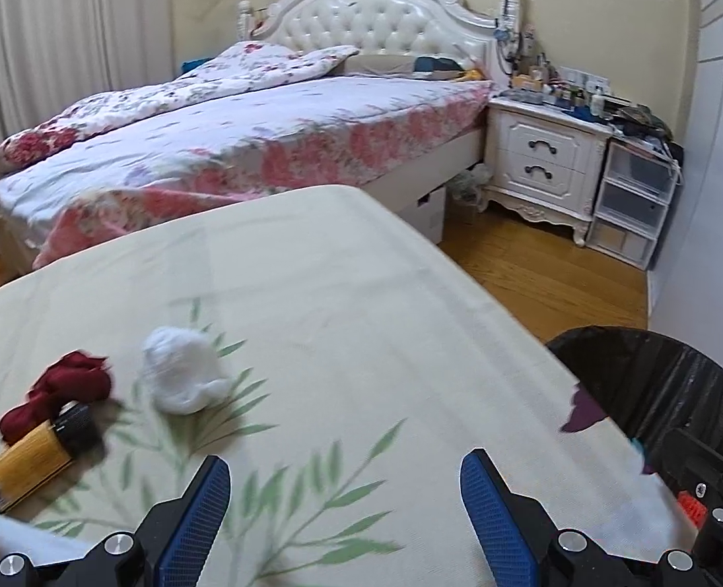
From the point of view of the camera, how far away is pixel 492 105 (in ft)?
5.03

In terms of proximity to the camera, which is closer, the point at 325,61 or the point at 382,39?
the point at 325,61

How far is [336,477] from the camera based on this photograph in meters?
0.14

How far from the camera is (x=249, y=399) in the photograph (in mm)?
175

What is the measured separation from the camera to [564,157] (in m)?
1.48

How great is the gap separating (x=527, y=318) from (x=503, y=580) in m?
1.25

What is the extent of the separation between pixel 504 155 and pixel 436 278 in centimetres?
161.0

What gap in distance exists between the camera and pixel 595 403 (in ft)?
0.55

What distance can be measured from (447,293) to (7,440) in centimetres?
25.3

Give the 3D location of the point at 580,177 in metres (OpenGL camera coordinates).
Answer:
(0.914, 0.521, -1.491)

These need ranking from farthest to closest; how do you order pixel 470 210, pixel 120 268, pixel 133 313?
pixel 470 210, pixel 120 268, pixel 133 313

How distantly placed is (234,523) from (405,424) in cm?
8.0

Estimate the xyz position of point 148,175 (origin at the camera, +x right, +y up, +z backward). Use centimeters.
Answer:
(-31.7, 19.1, -53.9)

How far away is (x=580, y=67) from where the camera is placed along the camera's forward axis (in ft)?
5.11

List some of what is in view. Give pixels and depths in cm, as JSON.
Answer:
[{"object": "black cap", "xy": [74, 429], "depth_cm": 13.6}, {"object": "bed", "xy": [233, 134], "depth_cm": 69.5}, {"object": "table", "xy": [311, 285], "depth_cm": 24.7}]

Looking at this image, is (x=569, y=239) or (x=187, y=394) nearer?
(x=187, y=394)

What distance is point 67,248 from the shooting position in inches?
15.96

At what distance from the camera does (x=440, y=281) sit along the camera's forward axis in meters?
0.25
